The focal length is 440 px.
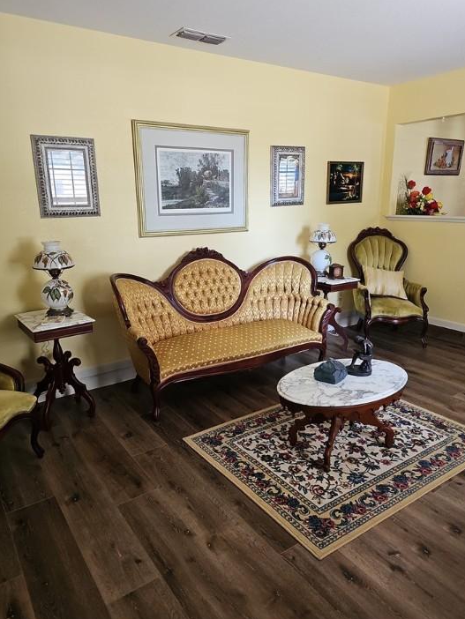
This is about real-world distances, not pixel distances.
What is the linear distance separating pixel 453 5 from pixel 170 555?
3.79 metres

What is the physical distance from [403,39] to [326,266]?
7.09ft

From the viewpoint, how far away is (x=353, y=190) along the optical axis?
5349 mm

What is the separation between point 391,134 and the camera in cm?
543

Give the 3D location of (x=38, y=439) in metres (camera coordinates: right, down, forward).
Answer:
(-1.34, 0.89, 3.00)

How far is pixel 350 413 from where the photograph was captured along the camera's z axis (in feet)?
8.47

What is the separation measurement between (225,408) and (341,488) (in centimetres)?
121

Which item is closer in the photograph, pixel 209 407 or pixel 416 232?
pixel 209 407

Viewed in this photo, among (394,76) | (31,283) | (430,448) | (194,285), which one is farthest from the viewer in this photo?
(394,76)

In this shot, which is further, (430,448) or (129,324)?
(129,324)

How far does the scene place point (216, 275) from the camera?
4156 millimetres

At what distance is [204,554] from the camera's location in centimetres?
205

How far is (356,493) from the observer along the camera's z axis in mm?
2434

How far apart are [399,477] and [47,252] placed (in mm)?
2726

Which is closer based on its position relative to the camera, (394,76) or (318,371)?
(318,371)

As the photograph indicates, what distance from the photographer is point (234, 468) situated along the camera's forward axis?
105 inches

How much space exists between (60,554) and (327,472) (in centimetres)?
149

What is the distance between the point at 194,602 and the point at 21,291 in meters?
2.55

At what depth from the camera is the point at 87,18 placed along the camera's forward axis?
3.10 metres

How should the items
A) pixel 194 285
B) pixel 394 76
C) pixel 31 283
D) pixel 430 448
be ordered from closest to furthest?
pixel 430 448 → pixel 31 283 → pixel 194 285 → pixel 394 76

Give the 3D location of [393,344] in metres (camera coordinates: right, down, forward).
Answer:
(1.77, 0.38, 4.85)

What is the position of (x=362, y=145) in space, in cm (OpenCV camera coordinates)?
(156, -197, 531)

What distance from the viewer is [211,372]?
3446 mm
